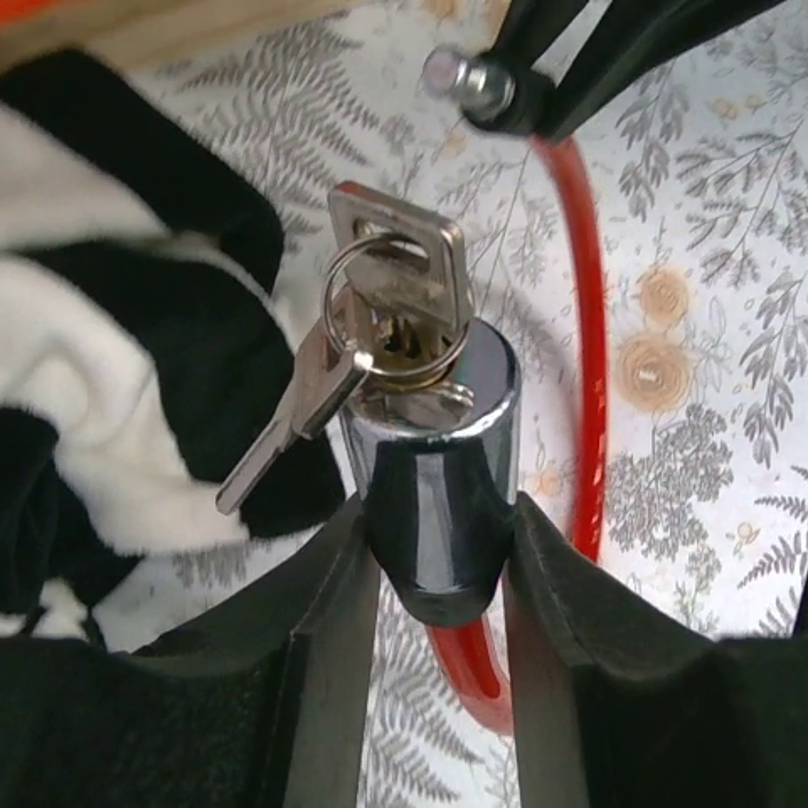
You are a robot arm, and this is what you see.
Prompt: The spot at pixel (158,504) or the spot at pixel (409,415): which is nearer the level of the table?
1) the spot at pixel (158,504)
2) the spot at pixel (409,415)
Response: 1) the spot at pixel (158,504)

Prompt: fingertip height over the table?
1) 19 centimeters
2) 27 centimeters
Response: 1) 19 centimeters

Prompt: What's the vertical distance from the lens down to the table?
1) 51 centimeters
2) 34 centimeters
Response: 2) 34 centimeters

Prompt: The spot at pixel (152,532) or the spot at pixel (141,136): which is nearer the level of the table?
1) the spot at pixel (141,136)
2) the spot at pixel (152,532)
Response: 2) the spot at pixel (152,532)

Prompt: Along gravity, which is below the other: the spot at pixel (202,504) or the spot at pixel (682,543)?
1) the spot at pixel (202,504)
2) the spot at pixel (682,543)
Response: 2) the spot at pixel (682,543)

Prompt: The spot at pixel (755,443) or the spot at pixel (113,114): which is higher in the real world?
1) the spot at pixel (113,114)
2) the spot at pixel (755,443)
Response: 1) the spot at pixel (113,114)

